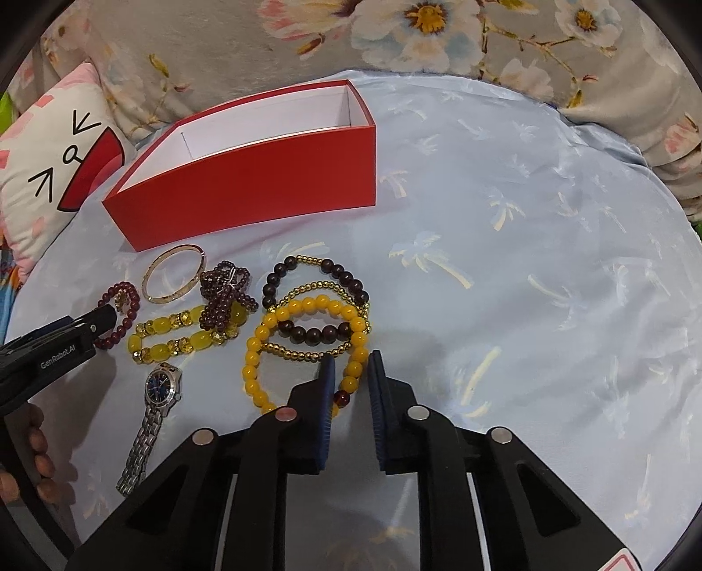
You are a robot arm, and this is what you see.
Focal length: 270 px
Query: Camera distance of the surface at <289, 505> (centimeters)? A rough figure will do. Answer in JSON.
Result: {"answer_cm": 9}
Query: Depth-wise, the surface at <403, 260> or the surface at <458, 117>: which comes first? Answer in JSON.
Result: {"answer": "surface at <403, 260>"}
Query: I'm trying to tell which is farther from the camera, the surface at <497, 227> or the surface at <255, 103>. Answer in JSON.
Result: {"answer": "surface at <255, 103>"}
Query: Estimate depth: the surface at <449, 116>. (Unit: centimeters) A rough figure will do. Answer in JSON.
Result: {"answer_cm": 28}
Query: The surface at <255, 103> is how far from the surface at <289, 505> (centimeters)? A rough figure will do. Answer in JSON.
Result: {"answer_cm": 36}
